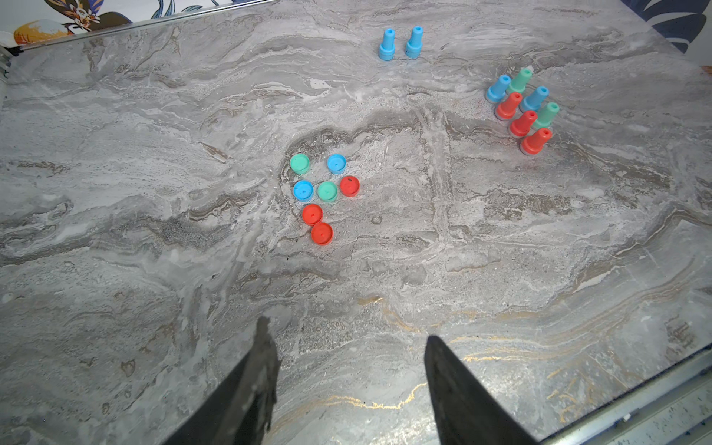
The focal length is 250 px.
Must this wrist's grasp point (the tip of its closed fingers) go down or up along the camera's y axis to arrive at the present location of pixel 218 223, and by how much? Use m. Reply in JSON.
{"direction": "up", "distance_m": 0.034}

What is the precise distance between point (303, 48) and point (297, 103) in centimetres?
11.8

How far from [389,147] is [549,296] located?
0.260 meters

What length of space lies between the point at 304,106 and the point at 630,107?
20.39 inches

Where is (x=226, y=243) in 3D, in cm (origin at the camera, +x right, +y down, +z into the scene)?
(-15.1, 3.9, 30.2)

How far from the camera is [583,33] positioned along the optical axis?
46.0cm

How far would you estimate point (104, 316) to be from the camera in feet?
0.884

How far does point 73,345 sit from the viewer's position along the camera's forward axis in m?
0.259

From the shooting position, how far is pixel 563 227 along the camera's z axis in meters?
0.320

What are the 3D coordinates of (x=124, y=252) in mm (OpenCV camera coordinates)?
(-268, 48, 296)

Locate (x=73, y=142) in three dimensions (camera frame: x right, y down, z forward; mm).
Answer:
(-392, -88, 352)

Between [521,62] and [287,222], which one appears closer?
[287,222]

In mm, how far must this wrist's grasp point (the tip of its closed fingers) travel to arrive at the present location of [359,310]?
191

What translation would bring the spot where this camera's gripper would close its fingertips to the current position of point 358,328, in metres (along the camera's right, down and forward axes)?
(0.008, 0.070, 0.176)

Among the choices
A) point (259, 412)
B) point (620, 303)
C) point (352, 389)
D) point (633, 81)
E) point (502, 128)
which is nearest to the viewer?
point (259, 412)

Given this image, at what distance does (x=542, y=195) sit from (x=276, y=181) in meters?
0.359

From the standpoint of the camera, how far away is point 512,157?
0.358 m

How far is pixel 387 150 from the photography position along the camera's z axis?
0.358 meters

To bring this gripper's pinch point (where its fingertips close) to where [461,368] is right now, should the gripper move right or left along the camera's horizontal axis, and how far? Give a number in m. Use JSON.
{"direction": "right", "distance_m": 0.034}

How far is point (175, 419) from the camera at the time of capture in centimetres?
23.8

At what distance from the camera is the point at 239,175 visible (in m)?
0.338

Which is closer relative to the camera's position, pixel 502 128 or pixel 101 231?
pixel 101 231

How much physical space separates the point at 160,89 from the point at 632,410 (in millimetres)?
700

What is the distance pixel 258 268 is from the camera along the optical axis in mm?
292

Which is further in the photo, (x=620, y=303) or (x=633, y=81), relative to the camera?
(x=633, y=81)

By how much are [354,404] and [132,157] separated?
40.5 cm

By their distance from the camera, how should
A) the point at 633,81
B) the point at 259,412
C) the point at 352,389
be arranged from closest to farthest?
the point at 259,412 → the point at 352,389 → the point at 633,81
